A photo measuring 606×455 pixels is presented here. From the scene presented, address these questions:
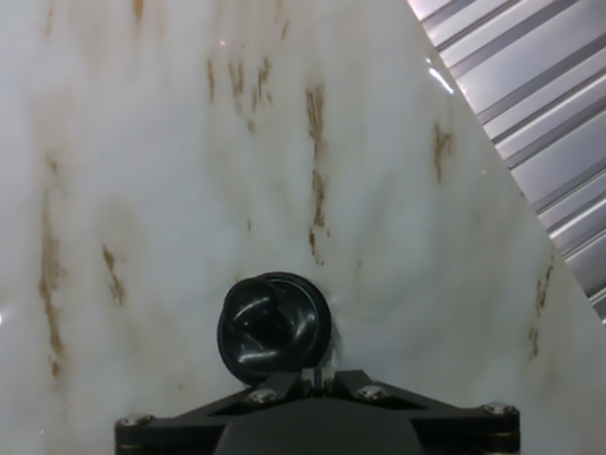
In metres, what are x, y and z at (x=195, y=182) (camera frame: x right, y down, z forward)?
(-0.078, -0.032, 0.414)

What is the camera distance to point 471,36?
1.361 feet

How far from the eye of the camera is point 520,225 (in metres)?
0.425

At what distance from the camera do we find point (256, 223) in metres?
0.418

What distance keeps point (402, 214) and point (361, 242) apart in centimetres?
3.7

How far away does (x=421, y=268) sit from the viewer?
1.394ft

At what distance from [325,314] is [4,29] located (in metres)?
0.296

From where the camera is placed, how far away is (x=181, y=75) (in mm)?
407

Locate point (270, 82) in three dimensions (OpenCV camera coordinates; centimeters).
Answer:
(-2.3, -10.4, 41.0)

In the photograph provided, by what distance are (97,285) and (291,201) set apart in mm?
151

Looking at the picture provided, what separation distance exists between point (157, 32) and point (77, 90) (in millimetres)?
69

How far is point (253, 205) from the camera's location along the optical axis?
0.417m

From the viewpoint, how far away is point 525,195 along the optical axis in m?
0.426

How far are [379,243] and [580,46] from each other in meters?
0.210

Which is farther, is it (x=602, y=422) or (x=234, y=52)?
(x=602, y=422)

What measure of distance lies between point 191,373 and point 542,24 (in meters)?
0.365

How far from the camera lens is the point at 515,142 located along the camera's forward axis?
0.423 m

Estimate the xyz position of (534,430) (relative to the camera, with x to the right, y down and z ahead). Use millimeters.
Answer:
(180, 157, 438)

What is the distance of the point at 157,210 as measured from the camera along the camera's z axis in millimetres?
415
